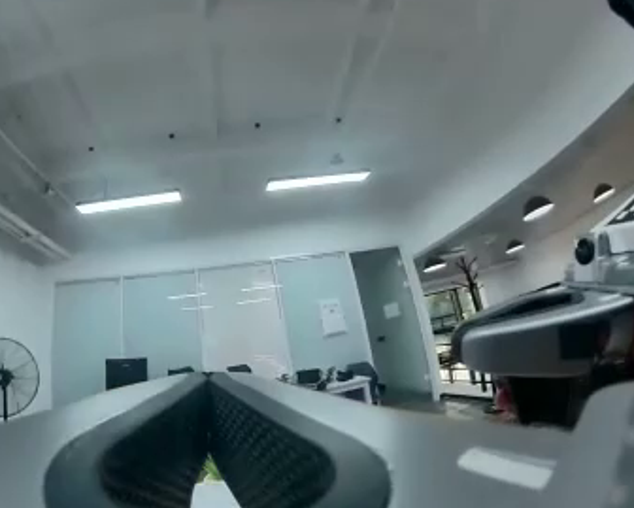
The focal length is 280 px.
the spot at 467,148 depth - 4.16m
the spot at 206,439 range from camera - 0.09m
camera-nearest of the spot at 450,255 and the spot at 50,340 - The spot at 50,340
